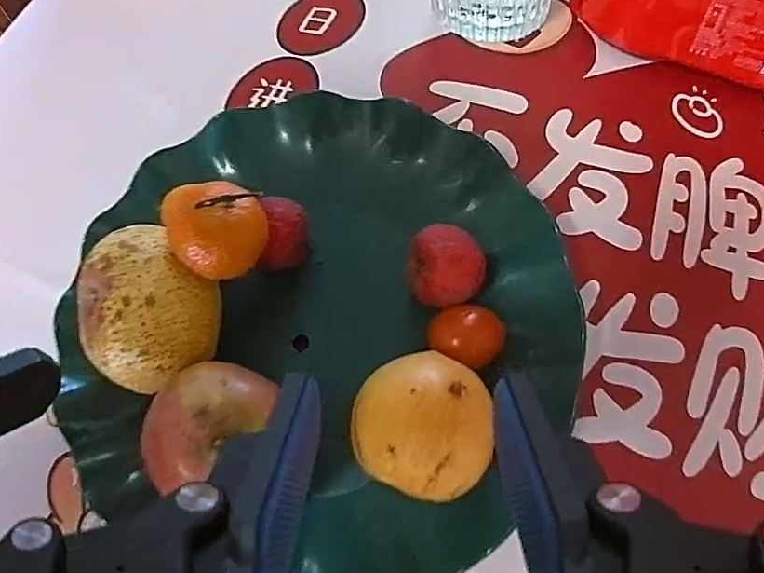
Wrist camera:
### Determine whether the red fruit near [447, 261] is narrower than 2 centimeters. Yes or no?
No

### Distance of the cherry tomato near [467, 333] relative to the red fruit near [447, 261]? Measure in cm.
3

